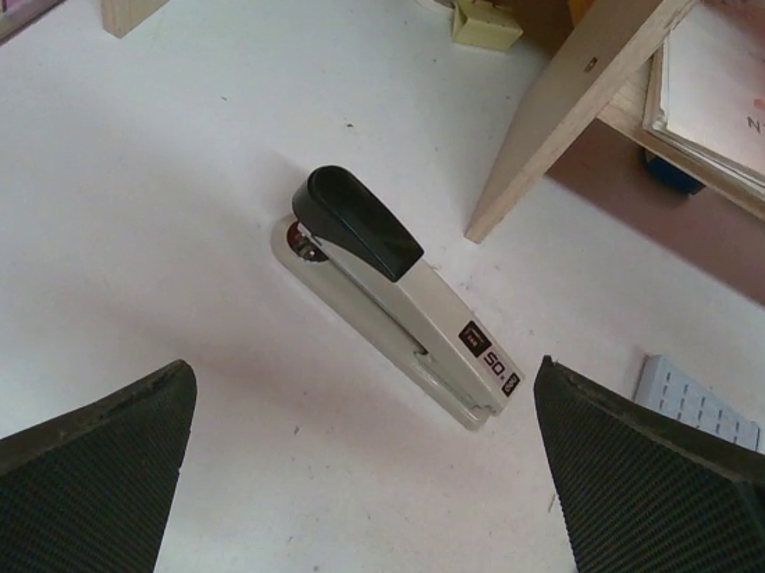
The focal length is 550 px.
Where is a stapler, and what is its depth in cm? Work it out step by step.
Pixel: (340, 244)
Opposite edges: (295, 196), (504, 405)
Apparent span = √((504 − 295)² + (405 − 196)²) = 296 px
Physical span ≈ 14.1 cm
Depth = focal length × physical span / apparent span = 550 × 14.1 / 296 = 26.2 cm
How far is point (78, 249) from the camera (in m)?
0.261
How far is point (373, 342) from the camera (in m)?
0.287
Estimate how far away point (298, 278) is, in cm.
29.1
